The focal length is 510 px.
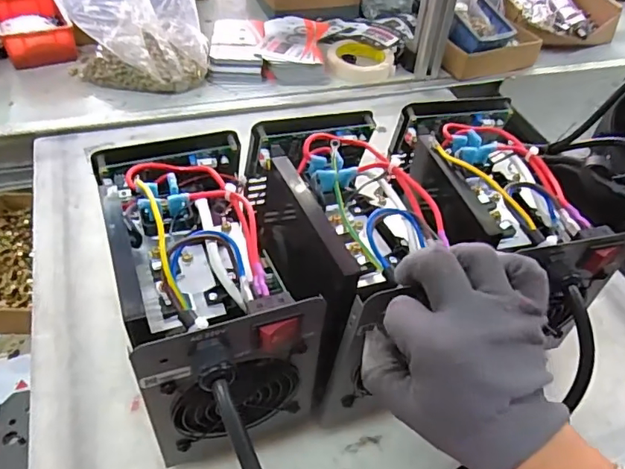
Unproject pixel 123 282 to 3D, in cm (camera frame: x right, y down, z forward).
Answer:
(-11.5, 3.0, 31.9)

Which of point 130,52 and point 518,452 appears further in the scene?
point 130,52

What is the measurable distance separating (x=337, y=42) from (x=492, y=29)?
0.250m

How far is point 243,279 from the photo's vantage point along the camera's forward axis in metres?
0.327

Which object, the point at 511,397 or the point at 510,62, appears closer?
the point at 511,397

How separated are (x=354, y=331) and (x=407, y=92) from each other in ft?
1.868

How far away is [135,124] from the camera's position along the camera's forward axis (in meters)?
0.706

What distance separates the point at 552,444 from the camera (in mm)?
256

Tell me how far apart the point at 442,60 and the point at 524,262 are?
2.048 ft

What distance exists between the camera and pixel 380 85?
81.3 centimetres

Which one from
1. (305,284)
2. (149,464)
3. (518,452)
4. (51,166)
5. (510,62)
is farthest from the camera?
(510,62)

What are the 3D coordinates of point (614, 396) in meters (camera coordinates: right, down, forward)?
(0.282, 0.150, 0.460)

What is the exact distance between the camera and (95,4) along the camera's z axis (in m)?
0.725

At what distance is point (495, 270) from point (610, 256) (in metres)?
0.149

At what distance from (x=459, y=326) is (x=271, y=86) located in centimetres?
59.8

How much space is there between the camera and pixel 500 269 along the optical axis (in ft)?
0.920

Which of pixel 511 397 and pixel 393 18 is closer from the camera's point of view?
pixel 511 397

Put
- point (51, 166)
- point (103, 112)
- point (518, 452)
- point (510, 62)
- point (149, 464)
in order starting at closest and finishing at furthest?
1. point (518, 452)
2. point (149, 464)
3. point (51, 166)
4. point (103, 112)
5. point (510, 62)

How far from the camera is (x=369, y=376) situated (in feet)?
0.957

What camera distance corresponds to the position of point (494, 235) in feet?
1.215

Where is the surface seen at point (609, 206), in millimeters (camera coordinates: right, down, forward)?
(426, -39, 718)

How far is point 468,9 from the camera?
82.2 cm

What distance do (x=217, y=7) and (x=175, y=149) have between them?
26.24 inches
